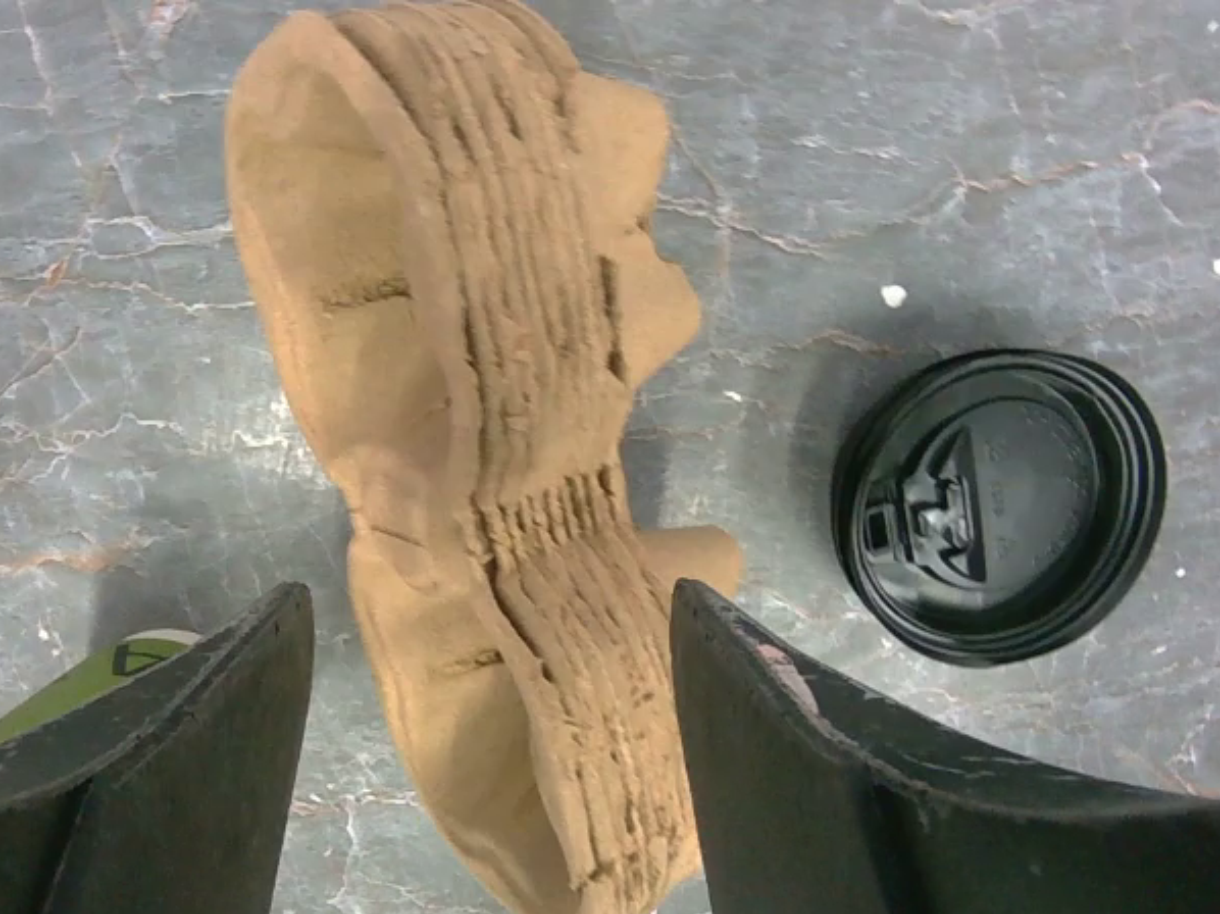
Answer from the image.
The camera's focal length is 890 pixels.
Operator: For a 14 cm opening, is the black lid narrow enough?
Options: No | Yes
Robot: Yes
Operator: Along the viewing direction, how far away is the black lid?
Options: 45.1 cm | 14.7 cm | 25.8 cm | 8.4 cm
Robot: 25.8 cm
